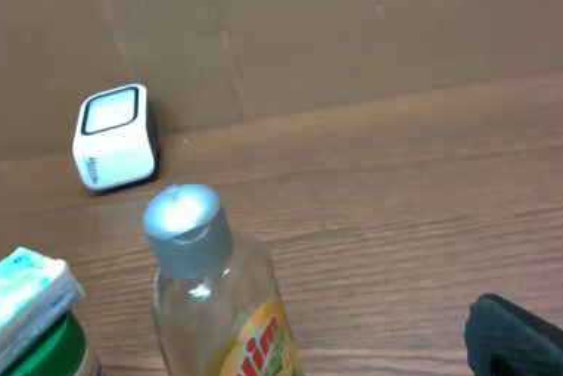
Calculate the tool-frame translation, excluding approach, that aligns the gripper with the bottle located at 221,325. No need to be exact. 1 centimeter left, 7 centimeters down
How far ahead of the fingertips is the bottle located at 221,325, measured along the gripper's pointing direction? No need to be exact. around 7 centimeters
